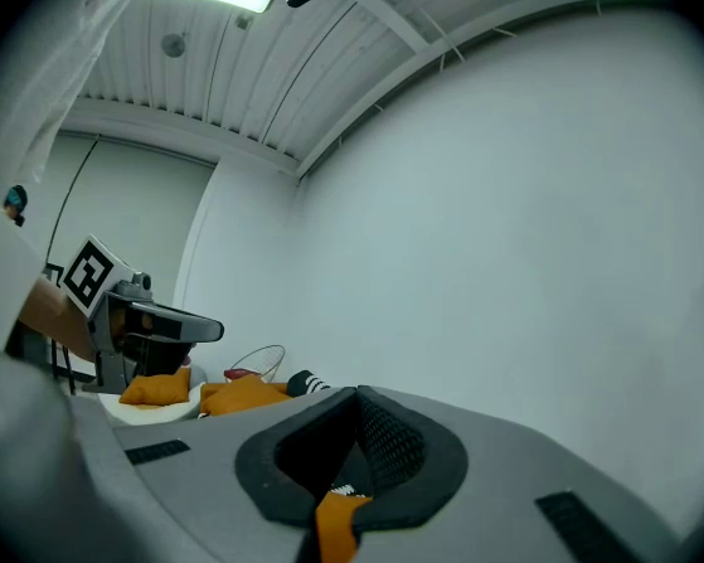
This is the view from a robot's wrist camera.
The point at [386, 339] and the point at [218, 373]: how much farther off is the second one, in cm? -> Approximately 73.8cm.
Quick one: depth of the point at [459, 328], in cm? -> Approximately 56.5cm.
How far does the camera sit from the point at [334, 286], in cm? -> Approximately 119.7cm.
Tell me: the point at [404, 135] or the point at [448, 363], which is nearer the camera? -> The point at [448, 363].
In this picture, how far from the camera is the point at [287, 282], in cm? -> Approximately 186.8cm.
